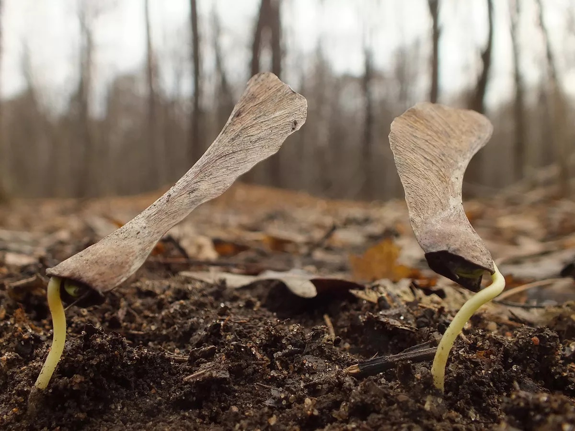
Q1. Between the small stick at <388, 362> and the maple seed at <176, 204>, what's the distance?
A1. roughly 3.6 cm

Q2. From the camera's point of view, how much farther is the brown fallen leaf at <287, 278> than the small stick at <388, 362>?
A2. roughly 3.8 cm

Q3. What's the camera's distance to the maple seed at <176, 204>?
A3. roughly 8.2 cm

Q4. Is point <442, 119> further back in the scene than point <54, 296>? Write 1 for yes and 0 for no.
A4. 1

